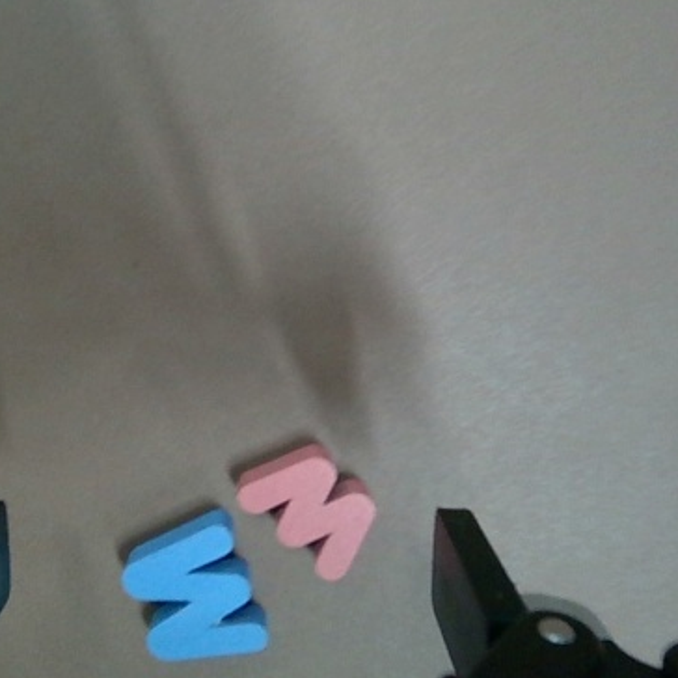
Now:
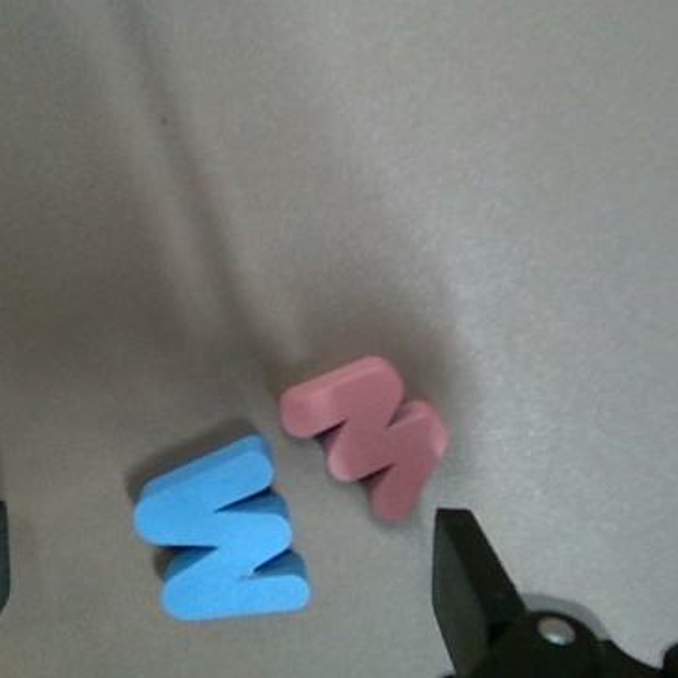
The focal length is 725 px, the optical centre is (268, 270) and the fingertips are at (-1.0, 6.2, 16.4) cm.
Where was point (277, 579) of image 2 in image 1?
[241, 626]
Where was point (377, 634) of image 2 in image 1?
[327, 669]
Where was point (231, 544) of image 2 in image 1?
[203, 599]
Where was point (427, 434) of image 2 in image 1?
[358, 508]
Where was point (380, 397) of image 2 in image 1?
[318, 479]
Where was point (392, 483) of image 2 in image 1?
[330, 548]
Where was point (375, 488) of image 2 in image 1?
[317, 553]
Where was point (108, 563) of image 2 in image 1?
[103, 614]
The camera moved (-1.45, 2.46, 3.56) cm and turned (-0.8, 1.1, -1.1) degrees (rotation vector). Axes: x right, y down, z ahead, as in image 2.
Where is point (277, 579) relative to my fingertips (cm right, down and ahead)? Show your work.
Same point in image 1: (241, 626)
Lens distortion: small
Without the rotation = (241, 626) rotated by (0.8, -1.1, 1.1) degrees = (221, 613)
Shift in x = 221 - 277 = -56 px
Pixels from centre = 221 - 268 = -47 px
Depth = (focal length · move right - pixels from centre · move ahead) / shift = (725 · (-1.45) - (-47) · 3.56) / (-56) = (-1051.25 - (-167.32)) / (-56) = -883.93 / (-56) = 15.8 cm
Right of the camera = (x - centre x) · depth / focal length = (277 - 268) · 15.8 / 725 = 0.2 cm
Down from the camera = (y - centre y) · depth / focal length = (579 - 270) · 15.8 / 725 = 6.7 cm
From the fingertips = (right, down, depth) - fingertips = (0.2, 6.7, 15.8) - (-1.0, 6.2, 16.4) = (1.2, 0.5, -0.6) cm
Would the fingertips close on that exact spot? yes
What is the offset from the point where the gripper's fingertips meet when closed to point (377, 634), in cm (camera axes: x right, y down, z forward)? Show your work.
Same point in image 1: (327, 669)
Lens distortion: small
Without the rotation = (327, 669) rotated by (0.8, -1.1, 1.1) degrees = (305, 656)
Shift in x = 305 - 377 = -72 px
Pixels from centre = 305 - 268 = 37 px
Depth = (focal length · move right - pixels from centre · move ahead) / shift = (725 · (-1.45) - 37 · 3.56) / (-72) = (-1051.25 - 131.72) / (-72) = -1182.97 / (-72) = 16.4 cm
Right of the camera = (x - centre x) · depth / focal length = (377 - 268) · 16.4 / 725 = 2.5 cm
Down from the camera = (y - centre y) · depth / focal length = (634 - 270) · 16.4 / 725 = 8.2 cm
From the fingertips = (right, down, depth) - fingertips = (2.5, 8.2, 16.4) - (-1.0, 6.2, 16.4) = (3.5, 2.0, 0.0) cm
Would the fingertips close on that exact spot? no
